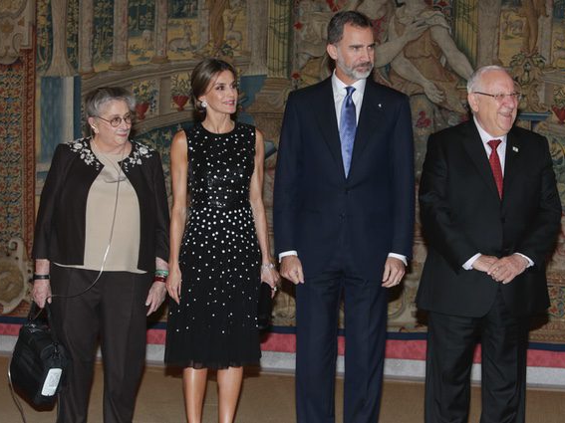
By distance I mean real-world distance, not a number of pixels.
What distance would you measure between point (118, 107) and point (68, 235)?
1.96 ft

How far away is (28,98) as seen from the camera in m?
6.59

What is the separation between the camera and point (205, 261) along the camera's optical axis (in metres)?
4.13

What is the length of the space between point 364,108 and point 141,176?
1.04 meters

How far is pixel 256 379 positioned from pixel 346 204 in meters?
2.46

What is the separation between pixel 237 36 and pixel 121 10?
86cm

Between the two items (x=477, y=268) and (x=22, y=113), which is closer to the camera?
(x=477, y=268)

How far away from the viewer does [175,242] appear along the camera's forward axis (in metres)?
4.13

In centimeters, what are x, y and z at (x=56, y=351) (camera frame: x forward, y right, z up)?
(393, -96, -60)

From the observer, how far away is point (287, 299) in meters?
6.28

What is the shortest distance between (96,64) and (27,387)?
3079 mm

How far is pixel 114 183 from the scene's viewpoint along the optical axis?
406cm

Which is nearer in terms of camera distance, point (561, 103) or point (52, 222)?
point (52, 222)

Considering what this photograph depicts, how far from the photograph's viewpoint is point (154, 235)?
4.17 m

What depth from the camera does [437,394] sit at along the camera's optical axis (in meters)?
3.98

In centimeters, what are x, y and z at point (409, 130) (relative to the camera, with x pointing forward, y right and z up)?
(392, 54, 35)

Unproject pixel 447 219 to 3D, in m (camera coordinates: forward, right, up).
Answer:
(3.89, 0.70, -0.03)

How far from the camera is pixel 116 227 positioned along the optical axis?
4046 mm

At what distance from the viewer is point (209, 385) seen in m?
5.83

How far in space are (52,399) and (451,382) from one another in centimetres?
172
